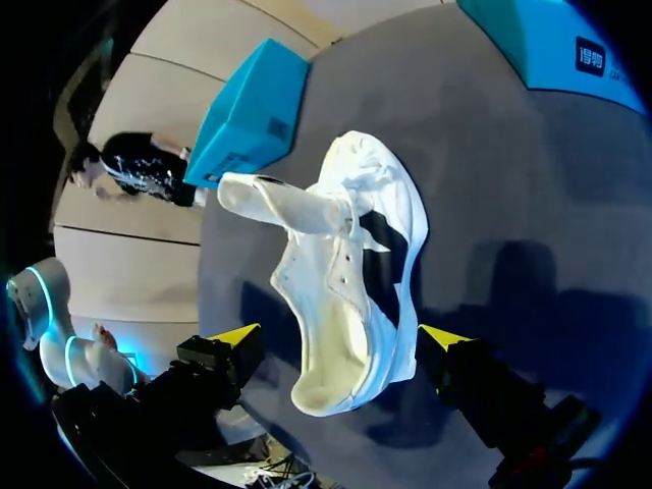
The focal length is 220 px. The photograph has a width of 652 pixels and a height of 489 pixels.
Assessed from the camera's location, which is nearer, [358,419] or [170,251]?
[358,419]

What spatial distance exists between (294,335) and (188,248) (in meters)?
1.43

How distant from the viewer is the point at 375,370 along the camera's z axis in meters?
0.14

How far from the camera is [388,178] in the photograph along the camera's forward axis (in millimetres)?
185

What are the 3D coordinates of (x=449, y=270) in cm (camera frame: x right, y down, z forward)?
(10.8, 1.9, 19.1)

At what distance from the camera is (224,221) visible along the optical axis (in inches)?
22.02

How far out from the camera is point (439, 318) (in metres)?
0.19

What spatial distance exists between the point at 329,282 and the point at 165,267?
5.360 feet

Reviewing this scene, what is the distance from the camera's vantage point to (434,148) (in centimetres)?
20.6

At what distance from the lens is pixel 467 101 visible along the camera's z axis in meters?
0.18

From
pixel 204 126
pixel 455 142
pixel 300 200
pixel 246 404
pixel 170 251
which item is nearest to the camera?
pixel 300 200

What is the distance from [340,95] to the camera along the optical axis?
31.0cm

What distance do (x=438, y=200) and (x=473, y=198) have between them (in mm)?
38

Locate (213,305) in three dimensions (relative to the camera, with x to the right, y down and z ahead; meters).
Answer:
(-0.400, 0.172, 0.581)

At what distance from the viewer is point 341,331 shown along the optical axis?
0.21 meters

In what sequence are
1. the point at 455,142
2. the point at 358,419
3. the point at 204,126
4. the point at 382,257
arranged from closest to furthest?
the point at 382,257, the point at 455,142, the point at 358,419, the point at 204,126

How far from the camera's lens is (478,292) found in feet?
0.56

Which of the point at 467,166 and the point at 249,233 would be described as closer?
the point at 467,166

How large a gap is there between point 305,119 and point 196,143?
0.42 metres

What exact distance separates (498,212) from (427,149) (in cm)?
10.7

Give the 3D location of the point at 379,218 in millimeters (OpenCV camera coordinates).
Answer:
(34, -28, 180)

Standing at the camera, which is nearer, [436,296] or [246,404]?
[436,296]

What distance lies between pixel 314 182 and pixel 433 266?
0.22 m
